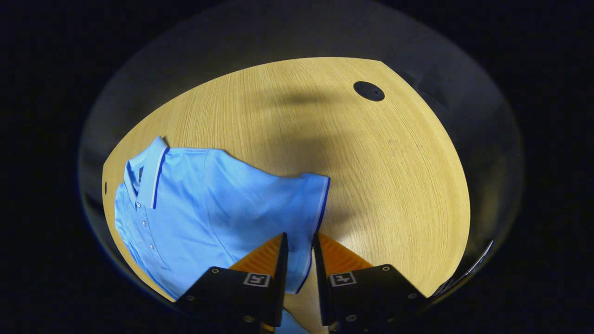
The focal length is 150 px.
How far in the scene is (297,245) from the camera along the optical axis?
0.435 ft

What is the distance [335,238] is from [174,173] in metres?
0.210

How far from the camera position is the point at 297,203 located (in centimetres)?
14.3

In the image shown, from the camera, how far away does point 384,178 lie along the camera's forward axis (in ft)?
0.485

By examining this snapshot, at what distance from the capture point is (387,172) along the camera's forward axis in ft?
0.490

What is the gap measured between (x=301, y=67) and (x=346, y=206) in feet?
0.822

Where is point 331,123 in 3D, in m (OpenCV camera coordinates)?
(0.040, -0.065, 0.166)

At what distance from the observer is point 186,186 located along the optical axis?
5.43 inches

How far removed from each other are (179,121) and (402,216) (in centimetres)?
35.5

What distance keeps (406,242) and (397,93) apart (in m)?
0.263

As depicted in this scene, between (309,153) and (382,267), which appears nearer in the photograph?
(382,267)

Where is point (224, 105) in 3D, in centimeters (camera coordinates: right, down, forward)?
(-10.6, -10.8, 17.8)

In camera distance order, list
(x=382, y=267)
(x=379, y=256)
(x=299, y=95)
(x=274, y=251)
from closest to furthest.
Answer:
(x=382, y=267) < (x=274, y=251) < (x=379, y=256) < (x=299, y=95)

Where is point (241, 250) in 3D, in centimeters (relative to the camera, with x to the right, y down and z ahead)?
(-5.9, 9.4, 12.7)

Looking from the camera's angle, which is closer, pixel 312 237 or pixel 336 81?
pixel 312 237

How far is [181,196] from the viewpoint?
0.441 feet

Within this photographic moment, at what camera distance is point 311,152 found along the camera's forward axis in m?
0.157

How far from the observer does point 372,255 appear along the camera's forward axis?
126mm

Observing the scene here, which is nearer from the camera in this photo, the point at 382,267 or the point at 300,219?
the point at 382,267

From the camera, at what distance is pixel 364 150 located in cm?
15.7

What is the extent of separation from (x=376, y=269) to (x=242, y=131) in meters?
0.196

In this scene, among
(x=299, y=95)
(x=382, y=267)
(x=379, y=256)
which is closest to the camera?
(x=382, y=267)

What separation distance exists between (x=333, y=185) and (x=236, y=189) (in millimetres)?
100
